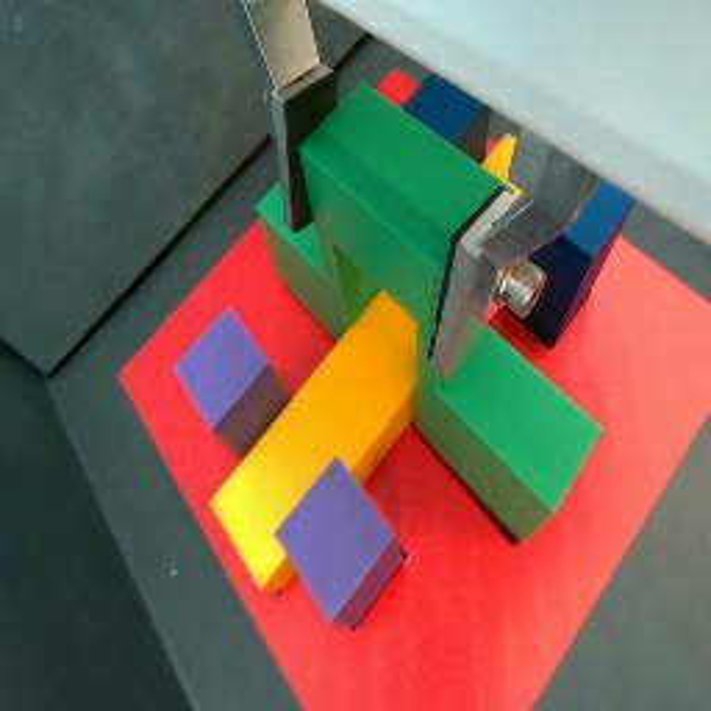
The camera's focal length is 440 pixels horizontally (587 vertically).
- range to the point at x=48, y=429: 29.3 cm.
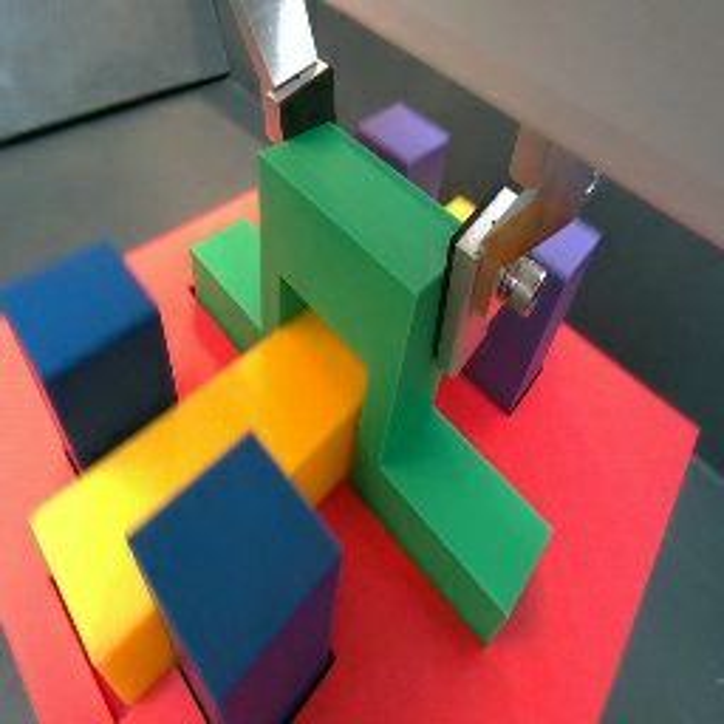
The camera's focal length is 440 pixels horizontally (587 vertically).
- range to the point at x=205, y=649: 7.5 cm.
